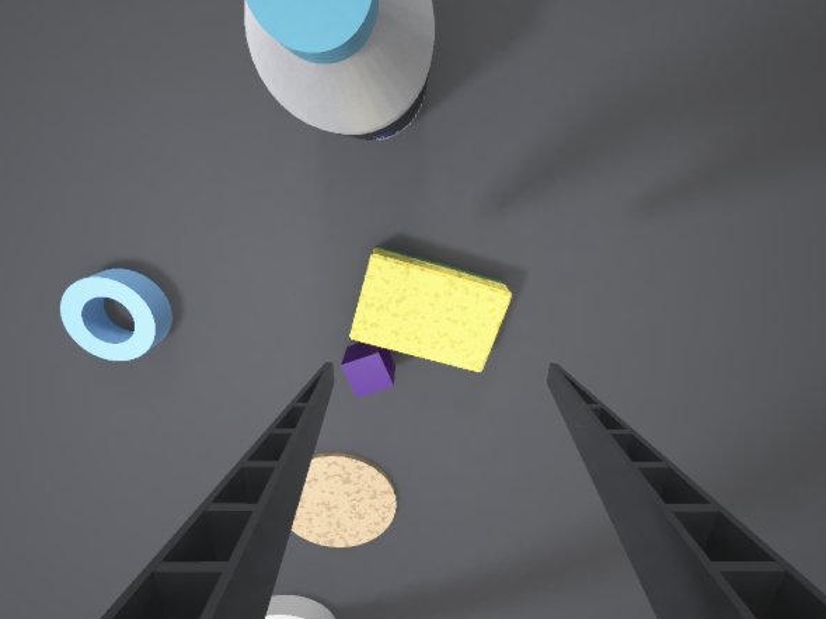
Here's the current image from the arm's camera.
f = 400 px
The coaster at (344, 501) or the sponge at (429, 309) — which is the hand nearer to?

The sponge — that one's closer.

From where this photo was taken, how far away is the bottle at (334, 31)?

Maybe 9 cm.

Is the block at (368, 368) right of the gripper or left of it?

Should be left.

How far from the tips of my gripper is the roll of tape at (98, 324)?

24 cm in a straight line.

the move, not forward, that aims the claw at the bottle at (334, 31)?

3 cm left and 10 cm up.

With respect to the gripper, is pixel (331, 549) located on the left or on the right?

Going by the photo, left.

